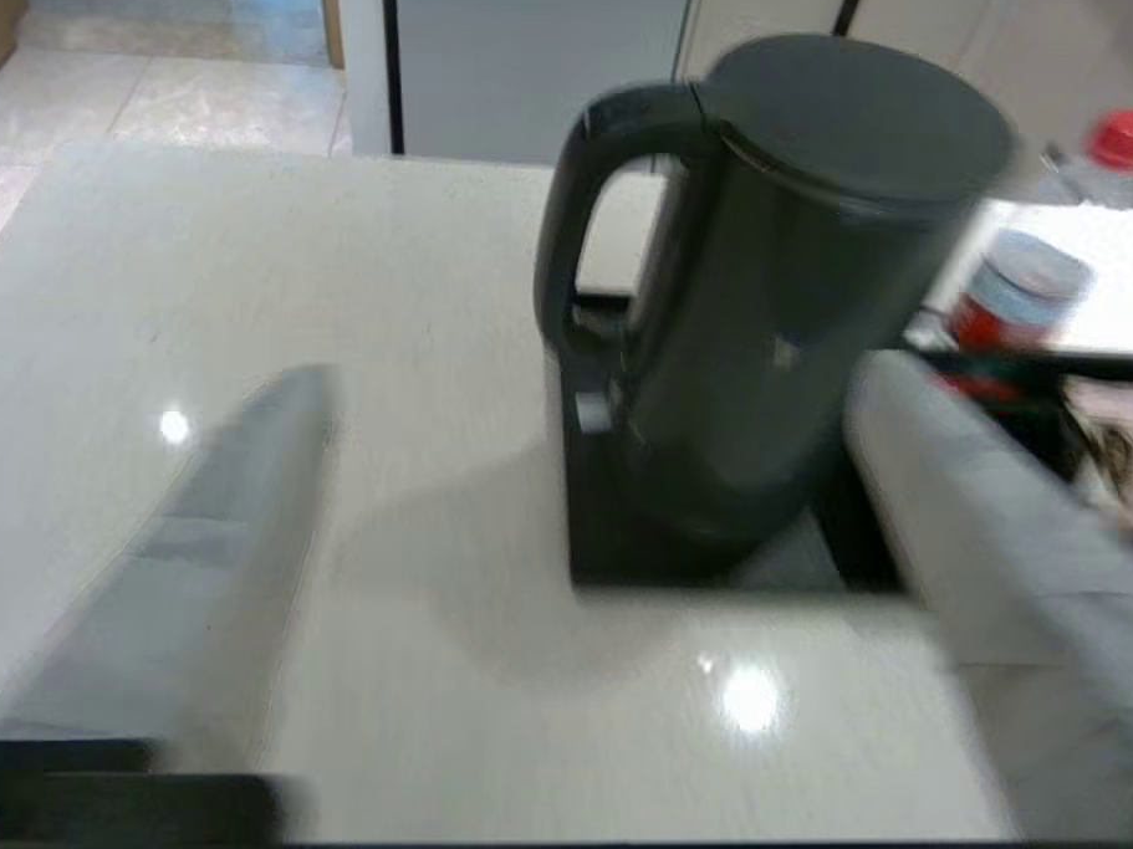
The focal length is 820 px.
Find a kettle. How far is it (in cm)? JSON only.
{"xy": [795, 298], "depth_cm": 36.7}
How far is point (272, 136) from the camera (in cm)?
243.7
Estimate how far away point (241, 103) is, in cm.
255.6
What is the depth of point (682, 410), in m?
0.445
